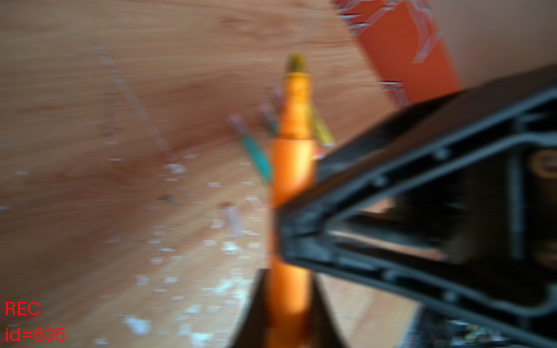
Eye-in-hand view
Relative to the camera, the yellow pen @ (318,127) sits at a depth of 34.5 centimeters.
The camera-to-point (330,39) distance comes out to 48.9 centimeters.
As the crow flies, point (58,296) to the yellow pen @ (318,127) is 34.8 centimeters.
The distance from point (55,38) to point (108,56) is 4.7 centimeters.
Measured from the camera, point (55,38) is 21.6 centimeters away.
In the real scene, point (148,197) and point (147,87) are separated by 13.4 centimeters, point to point.
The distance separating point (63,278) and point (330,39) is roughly 58.8 centimeters.
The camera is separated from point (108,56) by 23.5 centimeters.
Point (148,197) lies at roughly 20.7 centimeters from the camera.
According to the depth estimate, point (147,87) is 24.5 centimeters from the camera.
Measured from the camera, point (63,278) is 16.2 centimeters away.
